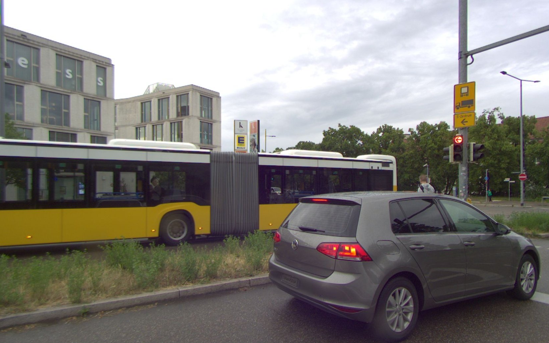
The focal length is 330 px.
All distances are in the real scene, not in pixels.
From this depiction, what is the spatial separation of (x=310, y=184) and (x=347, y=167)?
5.30 feet

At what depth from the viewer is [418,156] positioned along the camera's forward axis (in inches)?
2643

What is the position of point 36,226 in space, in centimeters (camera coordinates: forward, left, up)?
(800, 600, -134)

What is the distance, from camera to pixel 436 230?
3.80 meters

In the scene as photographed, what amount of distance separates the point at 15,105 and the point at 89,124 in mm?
9030

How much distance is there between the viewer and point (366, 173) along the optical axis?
45.9 ft

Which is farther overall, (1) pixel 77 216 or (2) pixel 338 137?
(2) pixel 338 137

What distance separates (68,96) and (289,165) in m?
33.7

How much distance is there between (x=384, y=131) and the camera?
237 ft

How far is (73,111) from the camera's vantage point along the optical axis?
3521cm

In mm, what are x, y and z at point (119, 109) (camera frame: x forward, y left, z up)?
(56782, 27331, 10357)

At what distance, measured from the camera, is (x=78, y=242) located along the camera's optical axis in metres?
9.68

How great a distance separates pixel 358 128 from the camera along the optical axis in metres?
64.2

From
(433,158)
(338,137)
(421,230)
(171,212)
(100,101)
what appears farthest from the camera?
(338,137)

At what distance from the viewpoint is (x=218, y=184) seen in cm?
1030

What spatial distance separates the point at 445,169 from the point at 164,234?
200 feet

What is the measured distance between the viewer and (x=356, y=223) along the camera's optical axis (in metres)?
3.19

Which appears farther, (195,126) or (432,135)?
(432,135)

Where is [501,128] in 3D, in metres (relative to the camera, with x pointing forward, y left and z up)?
(56.02, -37.99, 6.94)

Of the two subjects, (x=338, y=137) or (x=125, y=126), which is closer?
(x=125, y=126)

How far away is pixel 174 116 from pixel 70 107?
16978mm

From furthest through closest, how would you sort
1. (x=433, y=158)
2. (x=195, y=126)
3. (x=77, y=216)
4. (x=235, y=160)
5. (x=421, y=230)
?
(x=433, y=158) → (x=195, y=126) → (x=235, y=160) → (x=77, y=216) → (x=421, y=230)

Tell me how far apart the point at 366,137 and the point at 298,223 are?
2442 inches
